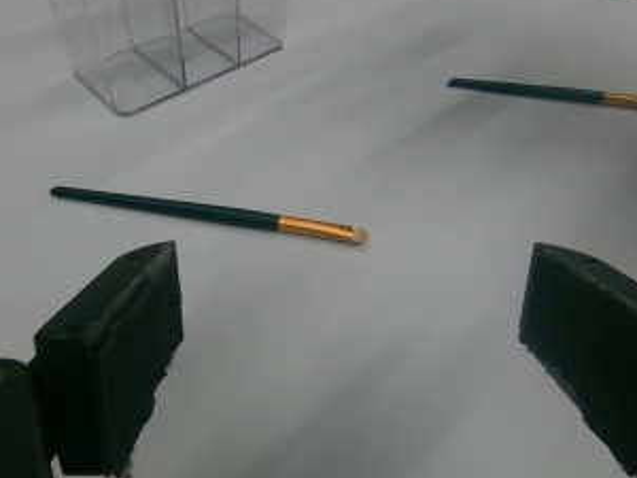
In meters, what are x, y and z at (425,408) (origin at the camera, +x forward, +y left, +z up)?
(0.180, -0.042, -0.067)

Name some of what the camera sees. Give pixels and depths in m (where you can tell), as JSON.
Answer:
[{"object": "dark-handled makeup brush", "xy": [213, 213], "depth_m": 0.221}, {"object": "clear compartment organizer", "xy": [170, 39]}]

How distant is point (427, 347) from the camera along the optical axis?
196 mm

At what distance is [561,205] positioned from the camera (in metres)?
0.26

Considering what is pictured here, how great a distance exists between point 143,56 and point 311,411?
19.7cm

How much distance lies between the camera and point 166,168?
0.24 m

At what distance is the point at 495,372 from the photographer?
193 millimetres

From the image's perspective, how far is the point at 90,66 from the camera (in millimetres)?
250

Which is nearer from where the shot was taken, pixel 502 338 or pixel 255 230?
pixel 502 338

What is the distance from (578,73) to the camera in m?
0.34

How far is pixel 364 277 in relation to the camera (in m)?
0.21

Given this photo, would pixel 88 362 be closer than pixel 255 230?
Yes

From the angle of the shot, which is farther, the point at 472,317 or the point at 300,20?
the point at 300,20

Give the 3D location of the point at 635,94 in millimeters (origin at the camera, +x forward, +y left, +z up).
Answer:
(336, -231, 105)

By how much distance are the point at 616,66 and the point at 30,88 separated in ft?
1.35

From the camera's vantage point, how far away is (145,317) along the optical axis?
7.7cm

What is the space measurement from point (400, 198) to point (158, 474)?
0.17 m

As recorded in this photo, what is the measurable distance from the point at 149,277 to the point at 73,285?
137 mm
